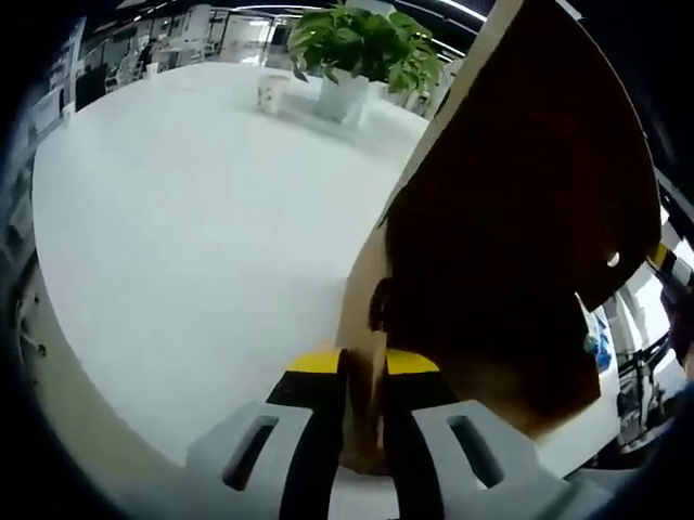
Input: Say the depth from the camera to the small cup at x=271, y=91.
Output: About 37.2 cm
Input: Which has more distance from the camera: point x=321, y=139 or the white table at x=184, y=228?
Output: Point x=321, y=139
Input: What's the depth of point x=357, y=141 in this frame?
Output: About 43.1 cm
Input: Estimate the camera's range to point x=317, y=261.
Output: About 21.3 cm
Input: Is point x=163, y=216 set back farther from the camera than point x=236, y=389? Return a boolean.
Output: True
